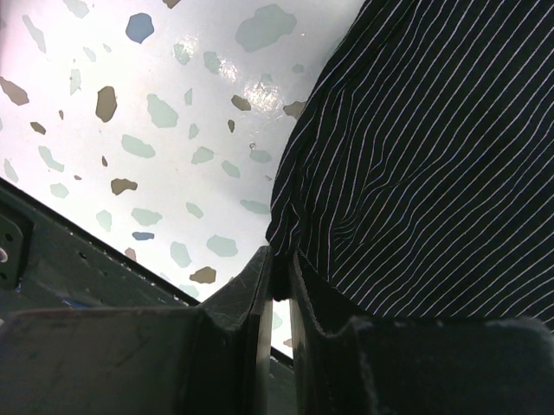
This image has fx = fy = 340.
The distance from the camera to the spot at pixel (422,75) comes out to 0.15 meters.
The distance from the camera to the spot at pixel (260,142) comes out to 0.17 meters.
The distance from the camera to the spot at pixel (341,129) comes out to 0.16 meters.
